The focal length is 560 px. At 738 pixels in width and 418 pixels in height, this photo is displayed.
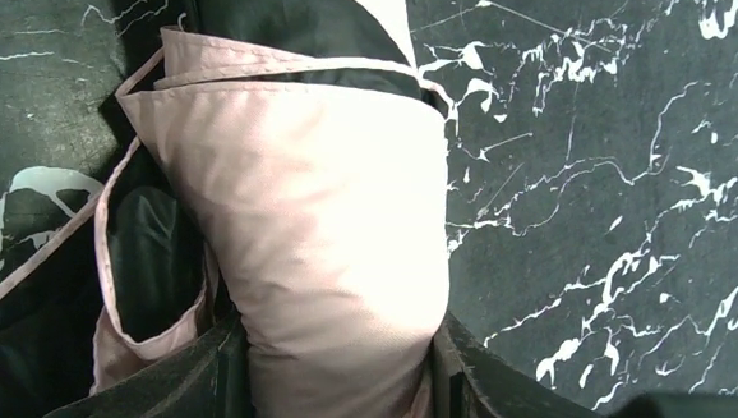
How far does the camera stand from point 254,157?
104mm

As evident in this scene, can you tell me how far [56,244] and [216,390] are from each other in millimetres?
54

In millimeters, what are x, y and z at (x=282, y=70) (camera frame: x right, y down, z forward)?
(-16, -25, 104)

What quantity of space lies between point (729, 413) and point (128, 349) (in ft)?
0.308

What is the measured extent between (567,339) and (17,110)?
21.0cm

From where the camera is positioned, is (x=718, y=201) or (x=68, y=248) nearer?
(x=68, y=248)

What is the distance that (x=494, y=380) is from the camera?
0.292 ft

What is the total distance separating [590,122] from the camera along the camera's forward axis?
234mm

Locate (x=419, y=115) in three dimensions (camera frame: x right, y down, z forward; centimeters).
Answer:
(1.1, -1.9, 11.7)

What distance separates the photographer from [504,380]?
3.52 inches

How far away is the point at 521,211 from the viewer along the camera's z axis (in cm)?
21.2

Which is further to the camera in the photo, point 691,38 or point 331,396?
point 691,38

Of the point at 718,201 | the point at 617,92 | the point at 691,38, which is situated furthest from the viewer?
the point at 718,201

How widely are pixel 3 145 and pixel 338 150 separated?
2.96 inches

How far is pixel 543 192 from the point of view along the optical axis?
0.219 meters

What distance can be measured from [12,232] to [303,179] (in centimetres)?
7.0

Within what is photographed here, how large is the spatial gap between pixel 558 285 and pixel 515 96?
0.079m

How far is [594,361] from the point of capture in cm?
24.4

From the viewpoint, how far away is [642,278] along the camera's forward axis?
0.262 meters

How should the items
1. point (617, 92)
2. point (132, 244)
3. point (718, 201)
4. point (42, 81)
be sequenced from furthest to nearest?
point (718, 201) > point (617, 92) > point (42, 81) > point (132, 244)

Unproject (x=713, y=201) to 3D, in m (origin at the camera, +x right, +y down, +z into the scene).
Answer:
(0.186, -0.004, 0.297)

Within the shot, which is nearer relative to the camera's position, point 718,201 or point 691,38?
point 691,38

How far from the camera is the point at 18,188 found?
12.3cm
